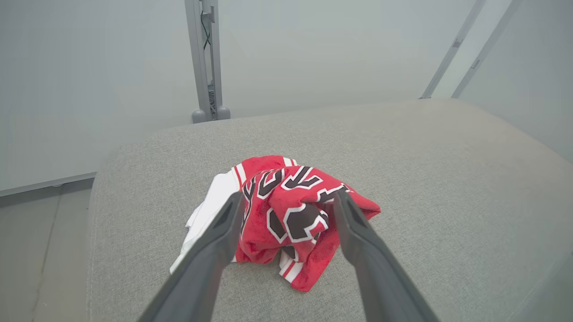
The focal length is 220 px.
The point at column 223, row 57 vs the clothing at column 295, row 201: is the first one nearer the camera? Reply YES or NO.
NO.

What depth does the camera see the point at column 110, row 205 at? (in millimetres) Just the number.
268

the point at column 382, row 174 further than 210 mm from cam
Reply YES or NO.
YES.

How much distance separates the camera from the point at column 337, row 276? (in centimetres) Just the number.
23

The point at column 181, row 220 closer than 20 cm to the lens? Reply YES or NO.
NO.

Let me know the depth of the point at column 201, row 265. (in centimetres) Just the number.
7

